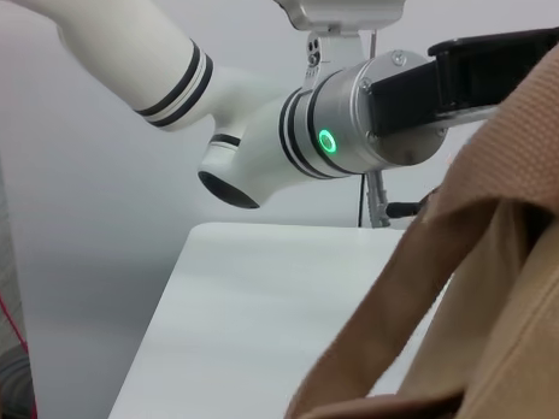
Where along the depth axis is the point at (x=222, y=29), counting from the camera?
Around 0.732 m.
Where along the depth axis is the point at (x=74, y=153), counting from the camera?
Around 0.790 m.
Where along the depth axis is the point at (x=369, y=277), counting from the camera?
Around 0.713 m.
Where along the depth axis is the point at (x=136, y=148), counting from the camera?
Around 0.782 m.
